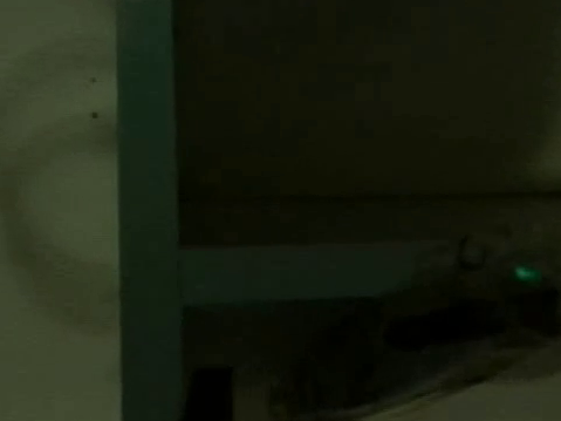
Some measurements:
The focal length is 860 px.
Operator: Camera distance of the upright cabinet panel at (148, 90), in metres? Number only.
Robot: 0.182
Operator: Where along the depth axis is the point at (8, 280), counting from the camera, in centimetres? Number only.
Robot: 55.2
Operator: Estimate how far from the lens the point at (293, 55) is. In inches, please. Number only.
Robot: 16.7
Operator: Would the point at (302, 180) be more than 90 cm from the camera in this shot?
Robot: No.
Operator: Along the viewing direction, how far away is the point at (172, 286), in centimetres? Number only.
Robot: 16.9
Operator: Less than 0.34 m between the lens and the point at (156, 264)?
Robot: Yes.
